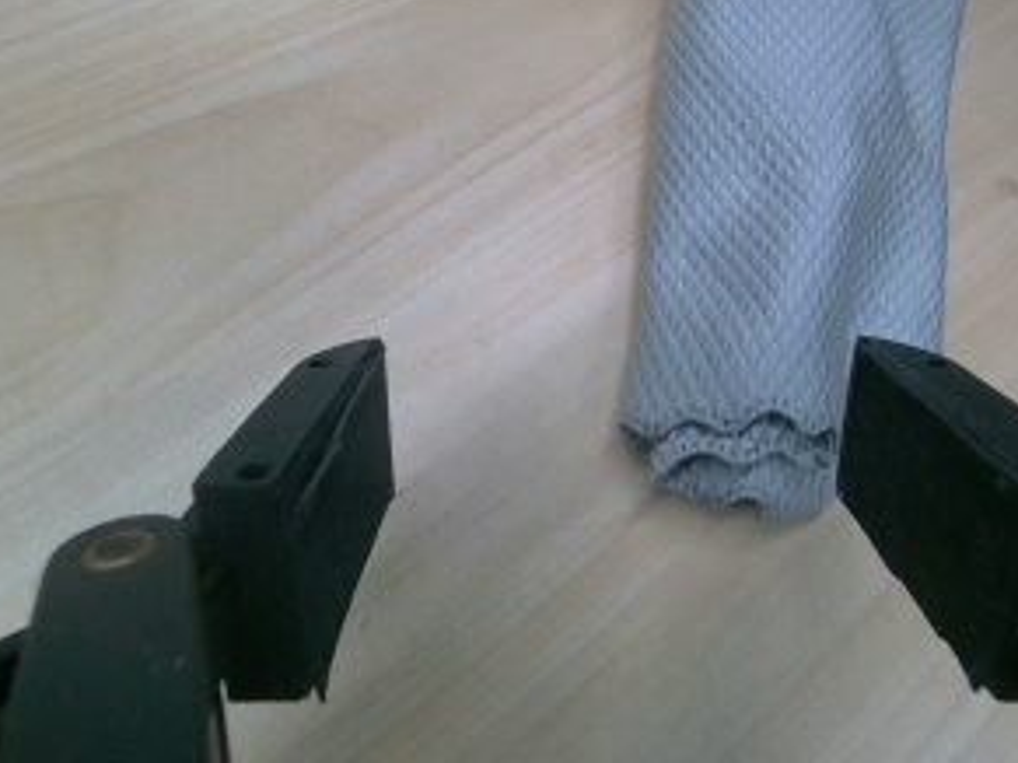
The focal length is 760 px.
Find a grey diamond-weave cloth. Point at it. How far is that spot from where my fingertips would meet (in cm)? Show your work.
Where the fingertips would meet: at (607, 393), depth ≈ 11.4 cm
Grey diamond-weave cloth: at (795, 250), depth ≈ 14.8 cm
Forward = object depth - fingertip depth = 14.8 - 11.4 = 3.4 cm
Right of the fingertips ≈ 4.0 cm
Down from the fingertips ≈ -2.6 cm
Total distance = √(forward² + right² + down²) = √(3.4² + 4.0² + (-2.6)²) = 5.9 cm
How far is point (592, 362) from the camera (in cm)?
15.2
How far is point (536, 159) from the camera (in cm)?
16.6
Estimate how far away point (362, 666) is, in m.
0.13
